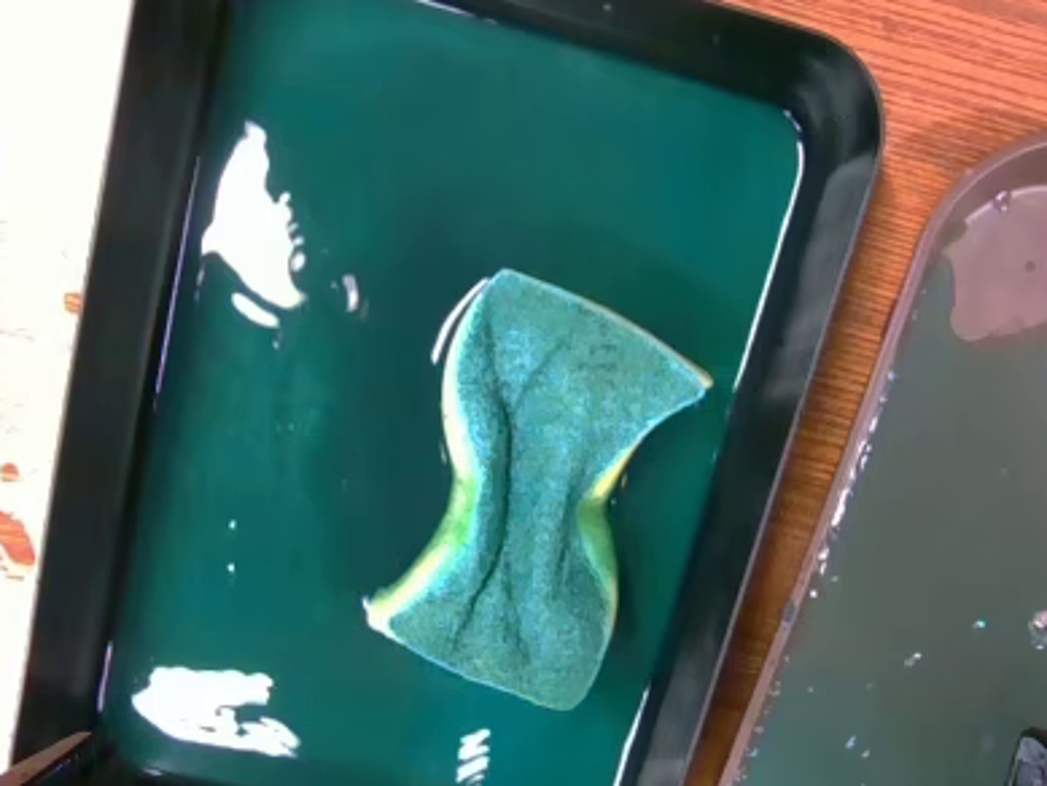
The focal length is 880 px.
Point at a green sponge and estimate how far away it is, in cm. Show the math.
Pixel: (563, 383)
Edge pixels: (457, 670), (599, 307)
Size in pixels = sqrt((599 - 457)**2 + (670 - 307)**2) = 390 px
Real size ~ 11.0 cm
Distance = focal length * real size / size in pixels = 880 * 11.0 / 390 = 24.8 cm
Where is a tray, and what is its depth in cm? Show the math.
Pixel: (596, 135)
Edge pixels: (73, 382), (769, 499)
Size in pixels = sqrt((769 - 73)**2 + (499 - 382)**2) = 706 px
Real size ~ 19.5 cm
Distance = focal length * real size / size in pixels = 880 * 19.5 / 706 = 24.3 cm
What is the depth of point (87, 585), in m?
0.259
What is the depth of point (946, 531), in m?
0.282
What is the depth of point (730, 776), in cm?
29.2
